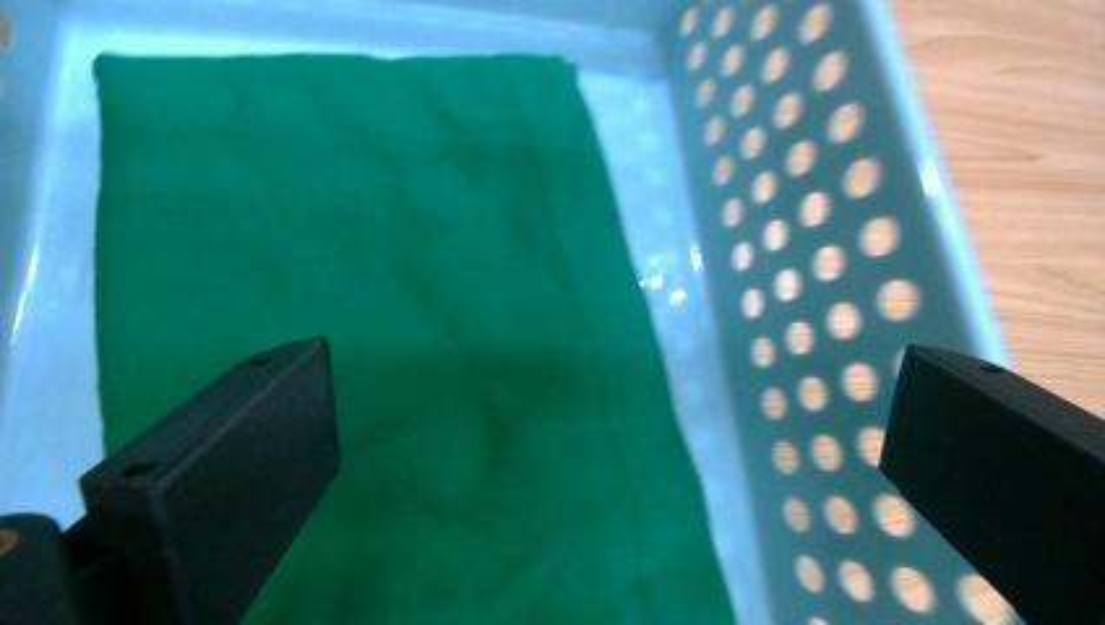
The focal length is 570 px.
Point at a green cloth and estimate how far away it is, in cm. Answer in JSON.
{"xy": [363, 201], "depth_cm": 14.5}
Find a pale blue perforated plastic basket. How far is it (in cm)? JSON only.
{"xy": [806, 269], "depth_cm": 14.9}
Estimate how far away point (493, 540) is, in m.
0.130
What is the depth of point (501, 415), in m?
0.137
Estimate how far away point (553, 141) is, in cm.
16.2
